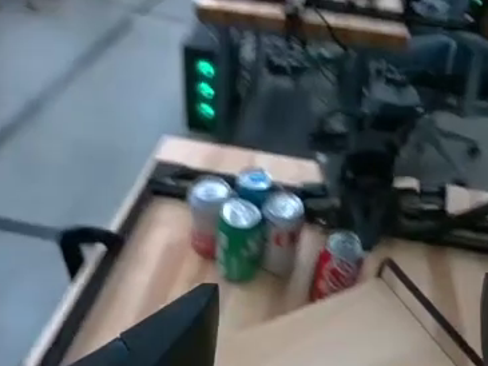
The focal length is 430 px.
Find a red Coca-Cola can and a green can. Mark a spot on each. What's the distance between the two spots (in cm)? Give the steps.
Red Coca-Cola can: at (340, 258), depth ≈ 56.7 cm
Green can: at (239, 225), depth ≈ 58.5 cm
Gap in the image plane ≈ 14.0 cm
Depth gap = 58.5 - 56.7 = 1.8 cm
Straight-line distance = sqrt(gap in the image plane^2 + depth gap^2) = sqrt(14.0^2 + 1.8^2) = 14.1 cm
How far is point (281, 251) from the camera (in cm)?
64.9
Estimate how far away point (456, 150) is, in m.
2.606
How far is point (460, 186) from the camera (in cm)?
233.1
